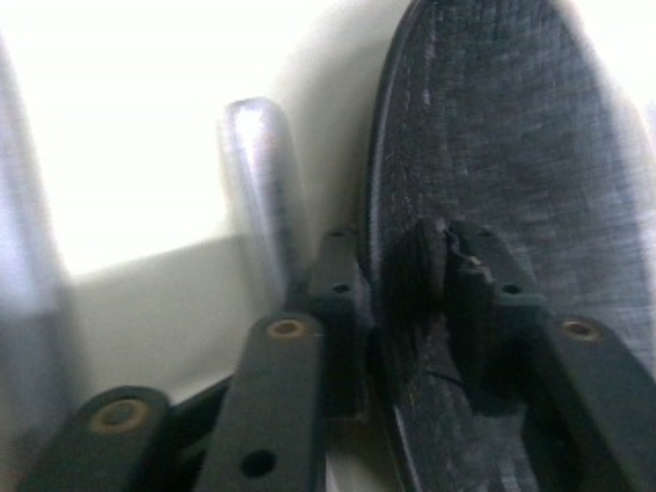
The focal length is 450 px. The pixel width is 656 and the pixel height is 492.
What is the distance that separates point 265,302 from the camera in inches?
4.06

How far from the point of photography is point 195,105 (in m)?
0.102

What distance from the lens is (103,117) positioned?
0.294 feet

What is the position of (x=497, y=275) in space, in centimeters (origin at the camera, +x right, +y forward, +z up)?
(3.1, 7.9, -0.5)

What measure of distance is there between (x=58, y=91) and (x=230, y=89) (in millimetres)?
36

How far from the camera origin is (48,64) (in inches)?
3.34

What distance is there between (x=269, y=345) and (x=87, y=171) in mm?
50

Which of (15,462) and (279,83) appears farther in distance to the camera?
(279,83)

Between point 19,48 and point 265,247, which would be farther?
point 265,247

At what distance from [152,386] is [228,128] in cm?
5.9

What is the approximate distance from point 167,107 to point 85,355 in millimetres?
52

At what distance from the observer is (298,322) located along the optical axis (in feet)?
0.240

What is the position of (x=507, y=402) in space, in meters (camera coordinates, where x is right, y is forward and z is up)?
(0.033, 0.079, -0.029)

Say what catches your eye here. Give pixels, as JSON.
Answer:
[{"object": "plate", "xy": [525, 154]}]

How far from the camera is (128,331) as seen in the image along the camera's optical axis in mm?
87

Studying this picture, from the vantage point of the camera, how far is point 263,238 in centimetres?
10.8

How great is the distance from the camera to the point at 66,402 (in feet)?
0.258

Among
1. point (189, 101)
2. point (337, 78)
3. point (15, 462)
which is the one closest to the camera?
point (15, 462)
